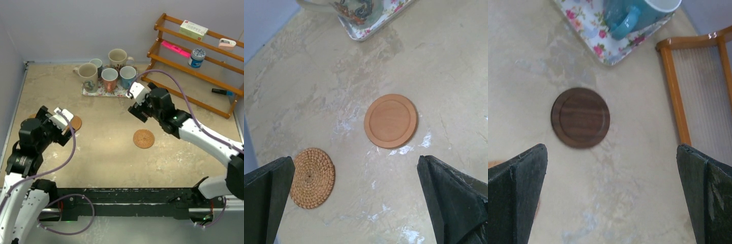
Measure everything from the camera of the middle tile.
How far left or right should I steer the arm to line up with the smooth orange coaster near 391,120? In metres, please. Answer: The arm's lateral step to align the jaws with the smooth orange coaster near 391,120 is 0.045 metres right.
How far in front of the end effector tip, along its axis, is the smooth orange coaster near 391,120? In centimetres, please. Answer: Along the tool axis, the smooth orange coaster near 391,120 sits beyond the tool tip by 16.1 centimetres.
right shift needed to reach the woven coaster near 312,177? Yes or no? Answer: No.
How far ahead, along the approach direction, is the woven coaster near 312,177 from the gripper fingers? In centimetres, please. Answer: To be level with the woven coaster near 312,177, the gripper must still advance 11.3 centimetres.
